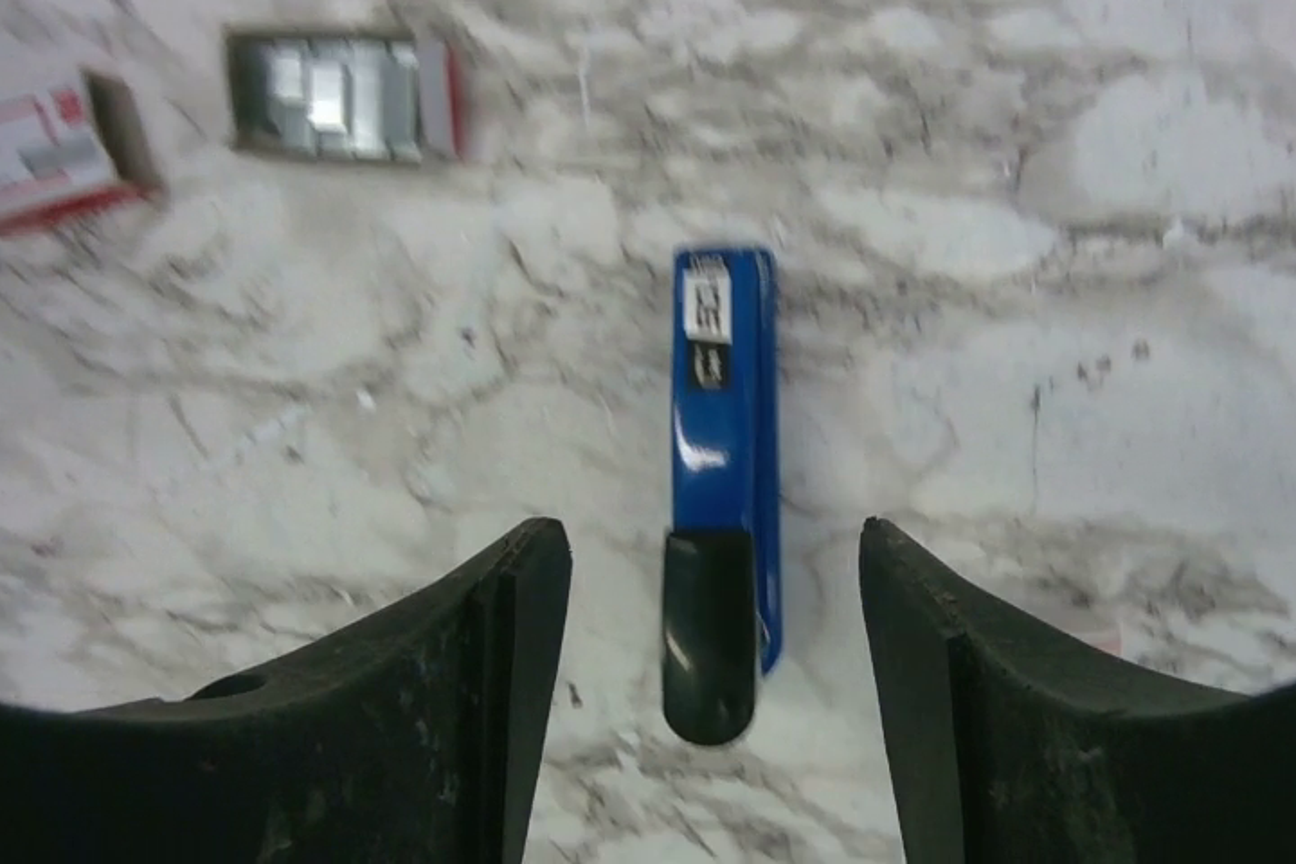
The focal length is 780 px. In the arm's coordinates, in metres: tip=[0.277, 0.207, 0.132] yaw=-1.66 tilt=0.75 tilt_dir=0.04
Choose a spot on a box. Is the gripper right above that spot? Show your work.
Box: at (63, 162)
Spot straight below the gripper: (754, 467)
Error right in the image ~ -0.238 m
Error up in the image ~ 0.098 m
Image right, in the arm's axes = (cos(yaw), sin(yaw)) = (cos(-1.66), sin(-1.66)) = (-0.089, -0.996)
Image up, in the arm's axes = (-sin(yaw), cos(yaw)) = (0.996, -0.089)
Move = error right * image right + error up * image up = -0.238 * (-0.089, -0.996) + 0.098 * (0.996, -0.089) = (0.119, 0.228) m
Goal = tip + move = (0.277, 0.207) + (0.119, 0.228) = (0.396, 0.435) m
Length of the move = sqrt(0.119**2 + 0.228**2) = 0.257 m
Lined up (within 0.02 m)? 0.257 >= 0.02, so no
